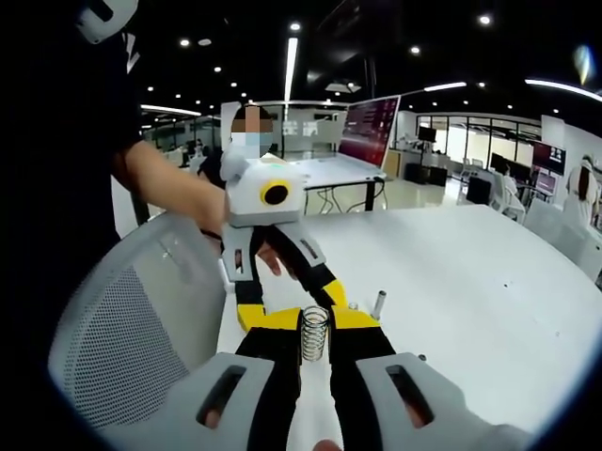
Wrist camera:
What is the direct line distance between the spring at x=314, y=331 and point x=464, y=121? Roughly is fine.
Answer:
6524 mm
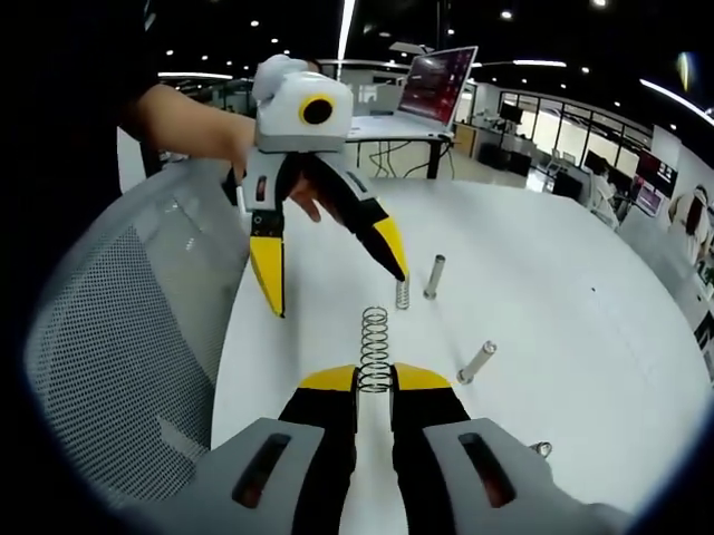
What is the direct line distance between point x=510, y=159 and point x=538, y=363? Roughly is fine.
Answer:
5188 mm
